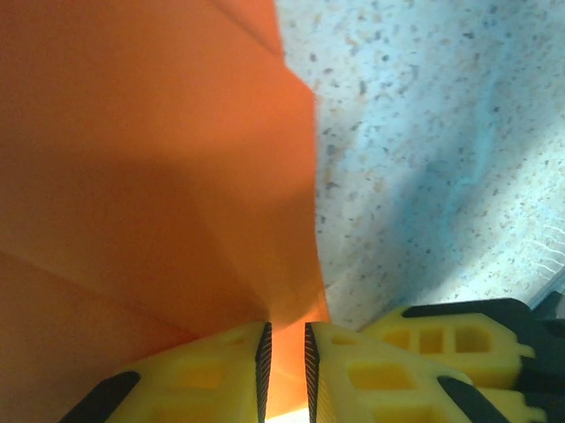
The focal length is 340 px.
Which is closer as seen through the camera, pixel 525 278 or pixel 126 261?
pixel 126 261

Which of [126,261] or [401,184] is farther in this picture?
[401,184]

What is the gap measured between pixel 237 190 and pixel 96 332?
0.126 feet

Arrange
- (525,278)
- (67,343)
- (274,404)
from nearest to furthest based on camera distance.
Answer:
(67,343), (274,404), (525,278)

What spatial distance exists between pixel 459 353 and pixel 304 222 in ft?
0.21

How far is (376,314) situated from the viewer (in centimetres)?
13.0

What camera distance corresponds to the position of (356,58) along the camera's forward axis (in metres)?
0.07

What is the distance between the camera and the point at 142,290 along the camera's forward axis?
0.222 feet

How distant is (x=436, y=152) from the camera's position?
0.11 meters

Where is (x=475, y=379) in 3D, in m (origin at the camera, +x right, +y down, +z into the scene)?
(0.055, 0.048, 0.097)

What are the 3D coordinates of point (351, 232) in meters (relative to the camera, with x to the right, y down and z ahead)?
(0.020, 0.006, 0.100)

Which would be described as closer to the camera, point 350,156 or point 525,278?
point 350,156

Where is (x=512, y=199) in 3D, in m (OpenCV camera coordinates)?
(0.113, -0.006, 0.167)

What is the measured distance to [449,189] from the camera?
0.409 feet

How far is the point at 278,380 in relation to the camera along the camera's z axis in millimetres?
107

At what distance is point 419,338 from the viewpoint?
0.12m

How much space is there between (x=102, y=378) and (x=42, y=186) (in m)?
0.04

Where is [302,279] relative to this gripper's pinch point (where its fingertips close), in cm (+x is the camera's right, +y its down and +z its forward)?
(0.4, -1.5, 0.1)

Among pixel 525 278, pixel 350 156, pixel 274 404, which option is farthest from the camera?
pixel 525 278

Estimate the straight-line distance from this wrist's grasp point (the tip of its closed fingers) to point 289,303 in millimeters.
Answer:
9

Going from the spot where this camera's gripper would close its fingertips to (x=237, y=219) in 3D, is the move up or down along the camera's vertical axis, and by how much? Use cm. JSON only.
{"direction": "up", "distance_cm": 3.2}

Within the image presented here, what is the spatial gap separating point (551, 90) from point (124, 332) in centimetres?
17.9

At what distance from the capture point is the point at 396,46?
0.264 feet

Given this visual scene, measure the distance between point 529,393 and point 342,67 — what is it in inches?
3.65

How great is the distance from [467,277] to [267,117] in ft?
0.50

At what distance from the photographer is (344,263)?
10.4 cm

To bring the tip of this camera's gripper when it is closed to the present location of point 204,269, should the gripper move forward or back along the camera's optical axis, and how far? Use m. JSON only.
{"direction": "back", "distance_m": 0.019}
